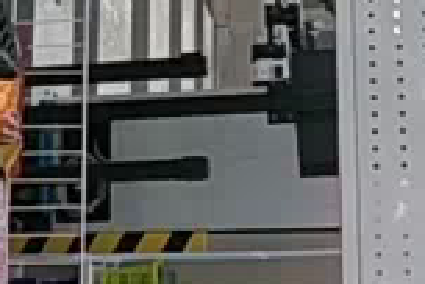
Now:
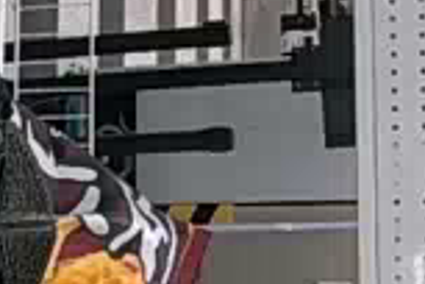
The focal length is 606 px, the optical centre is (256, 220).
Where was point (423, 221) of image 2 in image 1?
[403, 253]
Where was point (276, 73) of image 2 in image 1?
[253, 105]
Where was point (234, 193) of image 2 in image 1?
[209, 221]
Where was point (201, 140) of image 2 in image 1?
[178, 169]
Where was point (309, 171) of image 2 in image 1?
[284, 200]
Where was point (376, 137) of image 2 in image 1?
[358, 174]
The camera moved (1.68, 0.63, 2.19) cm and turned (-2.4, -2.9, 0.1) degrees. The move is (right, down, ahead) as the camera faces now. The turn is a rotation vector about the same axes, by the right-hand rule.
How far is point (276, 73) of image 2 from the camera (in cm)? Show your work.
Match in image 1: (253, 105)
Lens distortion: small
Without the rotation = (253, 105) rotated by (2.4, 2.9, -0.1) degrees = (284, 78)
Shift in x = 284 - 276 = 8 px, too small to triangulate
Depth ≈ 147.0 cm
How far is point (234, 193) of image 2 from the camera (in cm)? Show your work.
Match in image 1: (209, 221)
Lens distortion: small
Without the rotation = (209, 221) rotated by (2.4, 2.9, -0.1) degrees = (240, 196)
Shift in x = 240 - 234 = 6 px, too small to triangulate
Depth ≈ 228.4 cm
